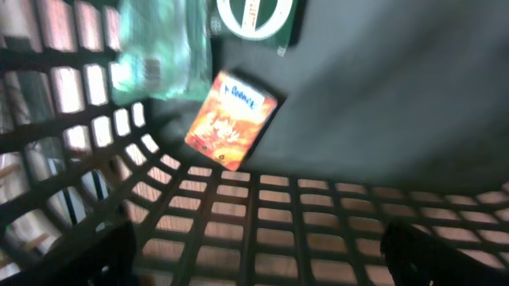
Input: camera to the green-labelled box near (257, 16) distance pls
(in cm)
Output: 19.2 cm.
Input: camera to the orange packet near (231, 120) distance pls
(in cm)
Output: 21.6 cm.
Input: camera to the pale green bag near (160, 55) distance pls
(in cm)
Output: 18.6 cm.
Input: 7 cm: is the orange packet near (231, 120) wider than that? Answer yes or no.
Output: No.
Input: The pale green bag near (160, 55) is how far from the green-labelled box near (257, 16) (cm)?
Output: 7.7 cm.
